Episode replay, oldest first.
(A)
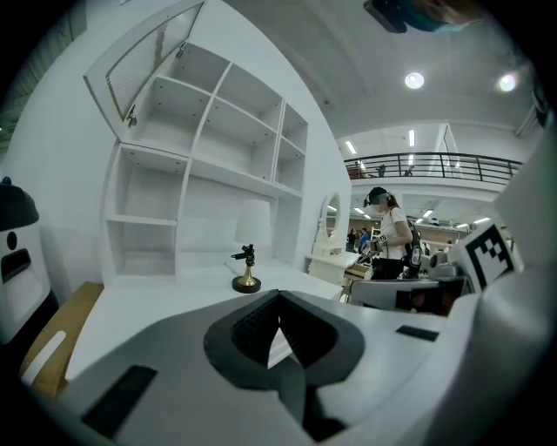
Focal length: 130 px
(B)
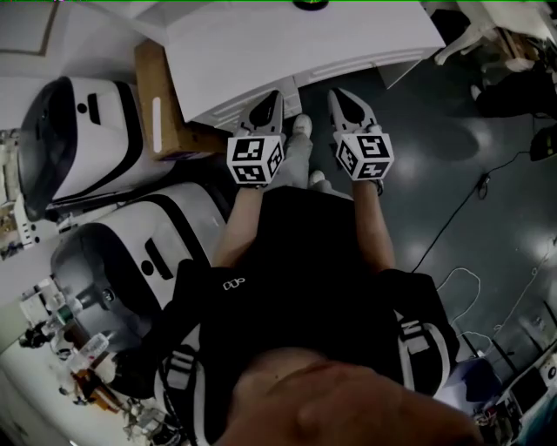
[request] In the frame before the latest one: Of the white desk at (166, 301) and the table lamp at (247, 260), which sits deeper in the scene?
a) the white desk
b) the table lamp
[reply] b
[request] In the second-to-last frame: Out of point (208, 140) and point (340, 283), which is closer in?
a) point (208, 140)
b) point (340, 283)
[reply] a
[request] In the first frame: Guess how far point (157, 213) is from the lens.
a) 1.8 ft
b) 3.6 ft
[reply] a
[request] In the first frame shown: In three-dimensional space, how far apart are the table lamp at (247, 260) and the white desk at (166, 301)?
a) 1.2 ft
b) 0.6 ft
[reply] a
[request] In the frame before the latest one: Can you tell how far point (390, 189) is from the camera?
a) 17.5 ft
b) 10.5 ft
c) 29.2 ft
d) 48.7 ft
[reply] b
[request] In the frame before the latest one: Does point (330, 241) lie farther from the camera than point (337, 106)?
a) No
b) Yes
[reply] a
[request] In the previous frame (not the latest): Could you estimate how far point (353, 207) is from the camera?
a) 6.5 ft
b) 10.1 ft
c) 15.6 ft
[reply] c
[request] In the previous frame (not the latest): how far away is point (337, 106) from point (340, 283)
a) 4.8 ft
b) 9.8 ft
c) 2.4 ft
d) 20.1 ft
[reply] d
